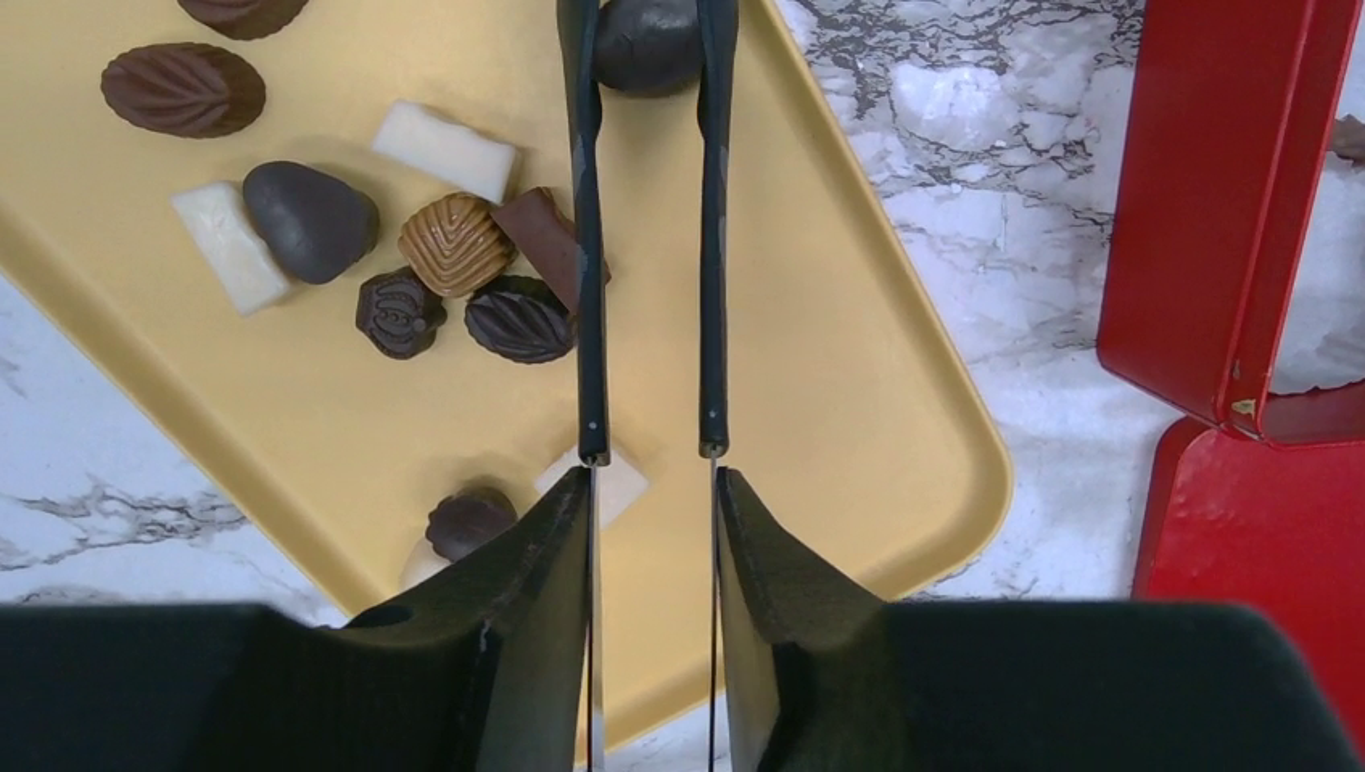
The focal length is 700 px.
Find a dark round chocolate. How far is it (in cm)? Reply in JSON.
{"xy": [314, 217], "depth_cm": 18.7}
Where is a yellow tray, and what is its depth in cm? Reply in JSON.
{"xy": [338, 435], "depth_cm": 23.0}
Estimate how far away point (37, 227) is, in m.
0.202
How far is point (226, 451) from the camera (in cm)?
22.7
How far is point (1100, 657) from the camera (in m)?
0.032
